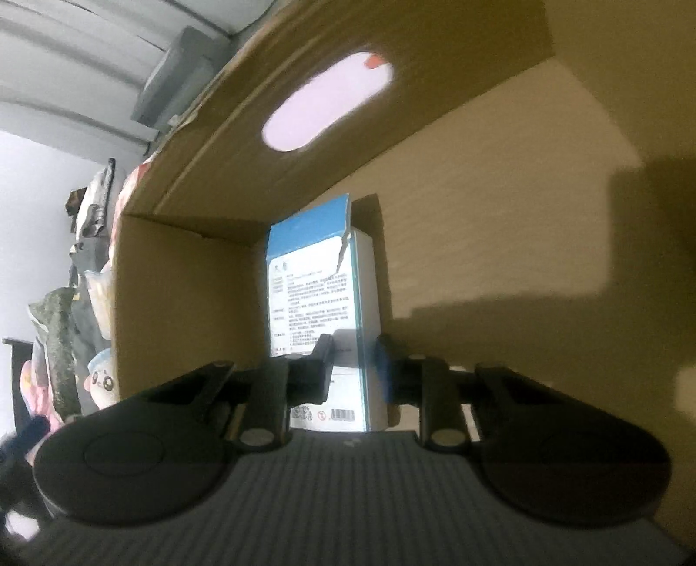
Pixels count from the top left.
Compared to point (399, 22), how much farther from the lens is point (233, 333)? In cm, please.
8.7 centimeters.

What's the distance to point (623, 323) from the camera position? In cm, please.
9.5 centimeters.

What's the range from the camera to point (344, 325)? In cm, please.
13.3 centimeters.

distance from camera to point (171, 133)? In cm, please.
12.2 centimeters.

Work out how far point (255, 100) is from the camera's viewpoint. In cm, please.
12.1 centimeters.

